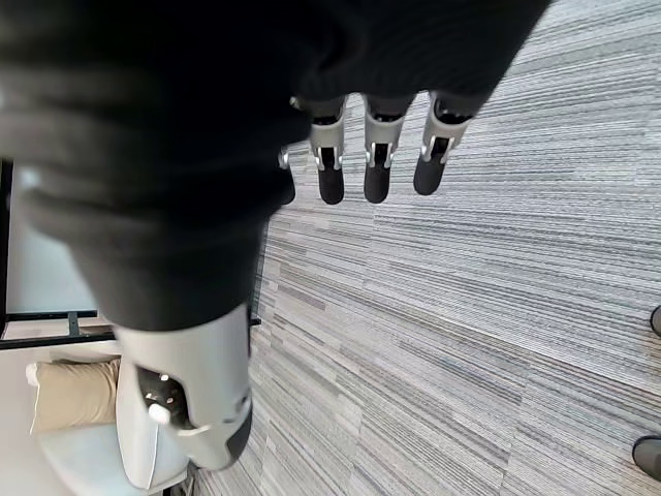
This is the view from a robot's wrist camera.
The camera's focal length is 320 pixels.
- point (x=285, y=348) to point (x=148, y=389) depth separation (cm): 109.4
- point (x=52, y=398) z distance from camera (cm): 143.8
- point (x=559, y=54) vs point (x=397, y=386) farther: point (x=397, y=386)
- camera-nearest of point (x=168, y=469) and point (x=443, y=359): point (x=443, y=359)
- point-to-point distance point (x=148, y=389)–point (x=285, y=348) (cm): 113.2
